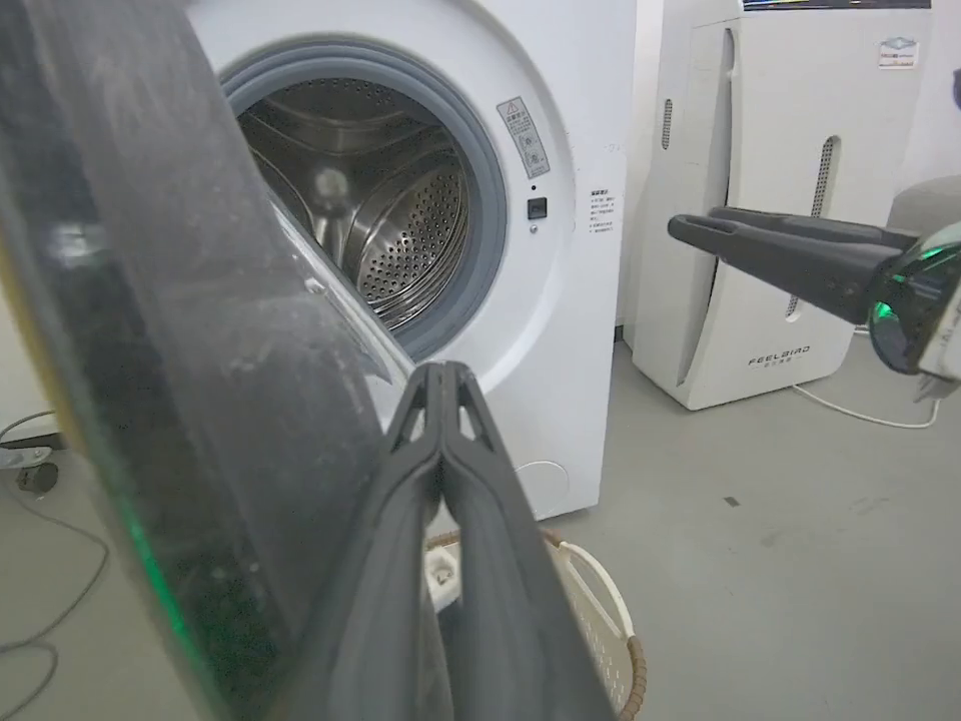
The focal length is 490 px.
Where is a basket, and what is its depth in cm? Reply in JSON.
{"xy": [610, 632], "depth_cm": 45.1}
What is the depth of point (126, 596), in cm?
70.1
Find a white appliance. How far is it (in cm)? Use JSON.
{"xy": [788, 83], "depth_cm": 68.7}
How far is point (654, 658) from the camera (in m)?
0.56
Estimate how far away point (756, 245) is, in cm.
23.3
